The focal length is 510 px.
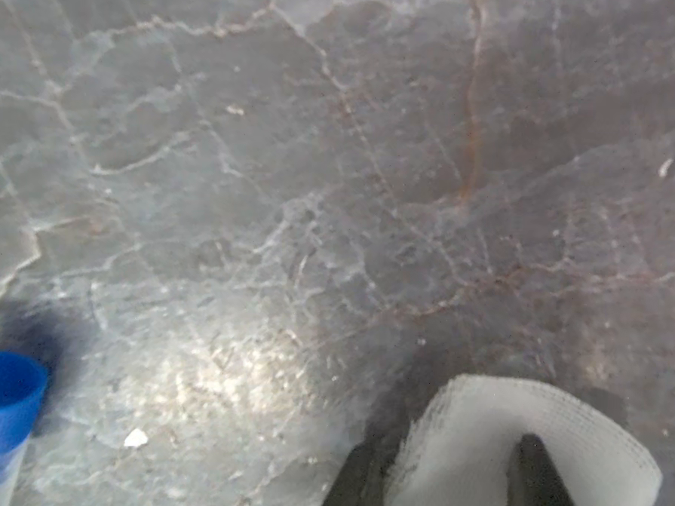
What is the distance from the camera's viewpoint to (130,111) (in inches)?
3.70

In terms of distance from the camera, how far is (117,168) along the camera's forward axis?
3.84 inches

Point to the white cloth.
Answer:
[589,439]

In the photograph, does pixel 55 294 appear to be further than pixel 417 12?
Yes

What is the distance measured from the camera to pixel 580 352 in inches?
3.54

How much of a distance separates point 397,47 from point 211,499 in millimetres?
91

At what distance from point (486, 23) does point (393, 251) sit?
0.040 m

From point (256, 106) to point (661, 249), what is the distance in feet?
0.247

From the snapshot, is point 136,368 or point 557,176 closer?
point 557,176

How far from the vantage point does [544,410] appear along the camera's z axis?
9.3 cm

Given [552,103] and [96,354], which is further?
[96,354]

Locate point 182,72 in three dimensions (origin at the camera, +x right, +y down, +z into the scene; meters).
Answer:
(-0.025, -0.029, 0.090)

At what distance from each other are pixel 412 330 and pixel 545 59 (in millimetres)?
51

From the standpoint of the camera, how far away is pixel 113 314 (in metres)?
0.106

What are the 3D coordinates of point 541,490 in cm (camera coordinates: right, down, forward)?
(3.1, 3.3, 7.4)

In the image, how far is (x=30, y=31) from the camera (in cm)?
9.4

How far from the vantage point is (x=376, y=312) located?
9.6 centimetres

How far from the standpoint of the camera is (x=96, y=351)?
0.358 feet
